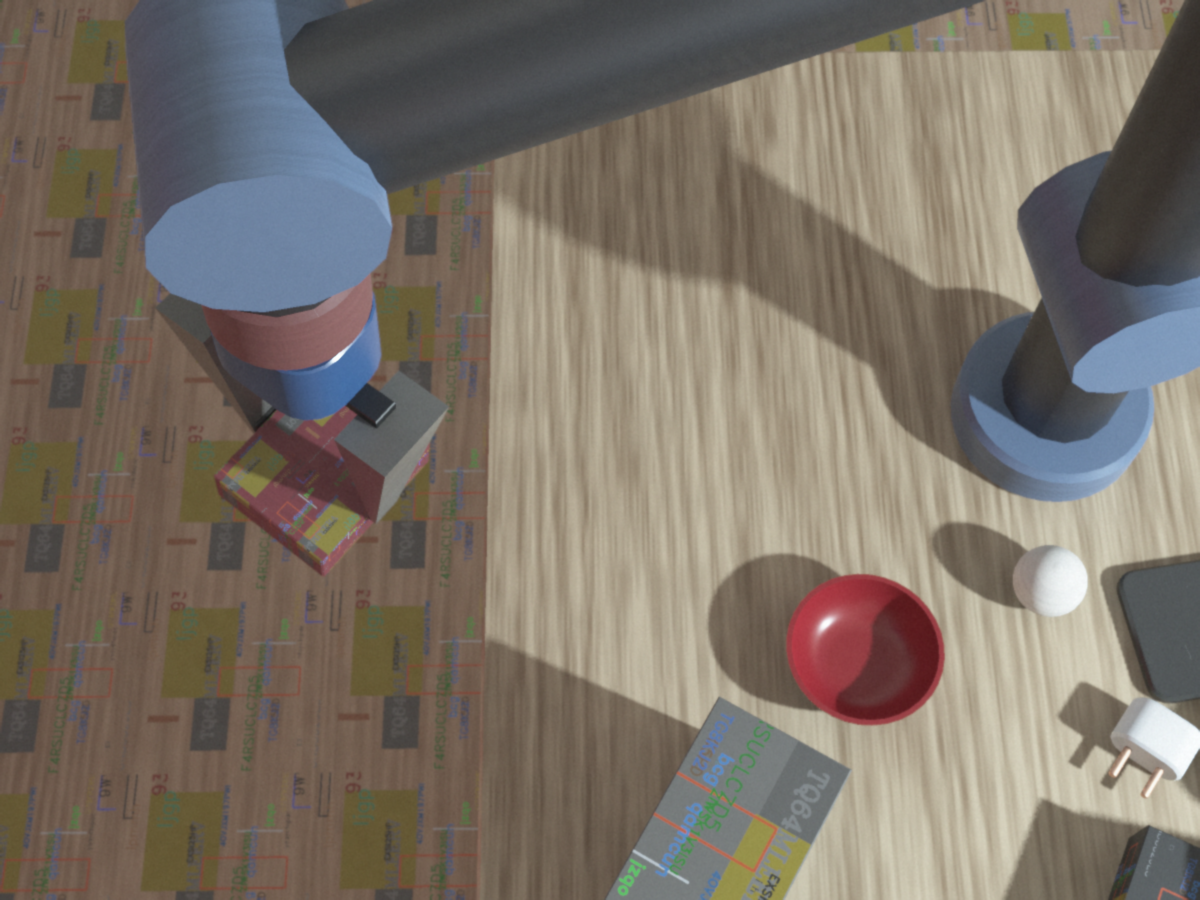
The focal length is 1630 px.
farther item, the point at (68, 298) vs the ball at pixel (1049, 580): The point at (68, 298).
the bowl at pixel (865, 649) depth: 903 mm.
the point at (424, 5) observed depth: 544 mm.
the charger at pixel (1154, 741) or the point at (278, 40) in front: The point at (278, 40).
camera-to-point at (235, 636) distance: 1568 mm.
